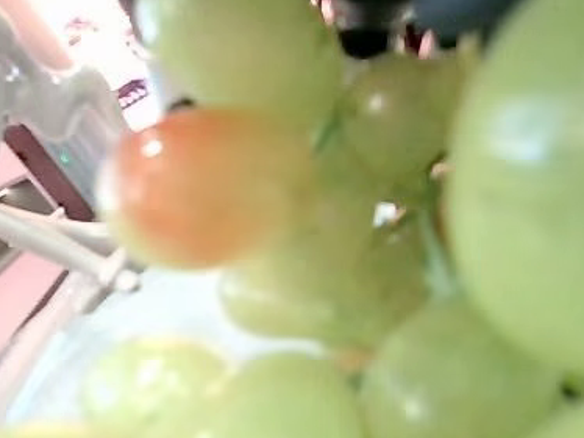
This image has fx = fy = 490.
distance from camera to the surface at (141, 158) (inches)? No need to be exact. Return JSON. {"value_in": 3}
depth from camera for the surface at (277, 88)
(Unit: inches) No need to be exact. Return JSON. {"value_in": 3}
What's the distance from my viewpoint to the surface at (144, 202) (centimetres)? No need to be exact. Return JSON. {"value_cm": 7}
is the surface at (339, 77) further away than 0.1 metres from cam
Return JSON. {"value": false}
